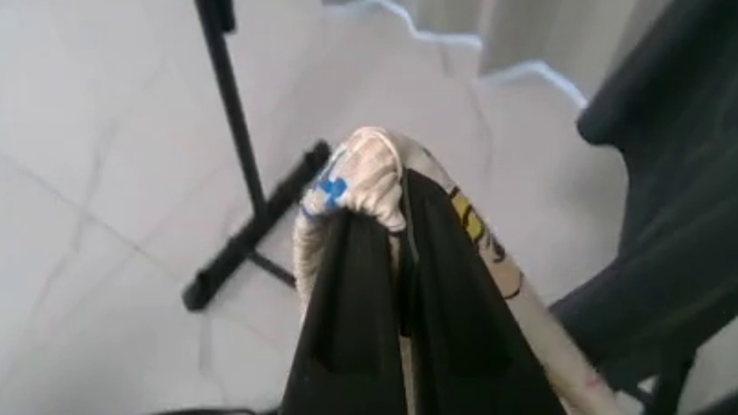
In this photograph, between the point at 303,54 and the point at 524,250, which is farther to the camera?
the point at 303,54

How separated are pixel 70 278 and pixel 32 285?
0.067m

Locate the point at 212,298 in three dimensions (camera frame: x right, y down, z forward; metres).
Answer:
(-0.268, 0.155, 1.003)

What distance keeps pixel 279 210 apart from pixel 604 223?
0.587 meters

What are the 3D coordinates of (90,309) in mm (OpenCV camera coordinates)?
(-475, 174, 991)

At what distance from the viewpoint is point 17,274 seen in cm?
101.9

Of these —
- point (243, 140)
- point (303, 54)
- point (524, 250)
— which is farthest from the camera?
point (303, 54)

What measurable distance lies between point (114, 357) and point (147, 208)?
283 millimetres

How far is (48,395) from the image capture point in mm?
914

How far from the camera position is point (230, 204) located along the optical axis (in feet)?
3.620

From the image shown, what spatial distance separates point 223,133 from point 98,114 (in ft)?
0.892

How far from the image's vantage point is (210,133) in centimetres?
119.0

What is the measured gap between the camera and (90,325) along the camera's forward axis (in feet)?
3.200

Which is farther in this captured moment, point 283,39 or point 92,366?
point 283,39

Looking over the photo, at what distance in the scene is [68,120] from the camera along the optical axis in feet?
3.929

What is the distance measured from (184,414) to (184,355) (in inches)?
3.78

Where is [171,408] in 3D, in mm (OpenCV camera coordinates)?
(-307, 312, 910)

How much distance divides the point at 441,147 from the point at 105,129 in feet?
2.237

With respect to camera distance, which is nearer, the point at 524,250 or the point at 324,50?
the point at 524,250

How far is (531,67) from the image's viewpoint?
4.142 feet

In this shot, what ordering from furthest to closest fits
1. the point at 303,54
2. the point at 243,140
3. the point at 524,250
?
the point at 303,54 > the point at 524,250 > the point at 243,140

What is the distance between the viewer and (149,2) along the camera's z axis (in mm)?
1389

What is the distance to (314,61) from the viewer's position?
1.303 metres
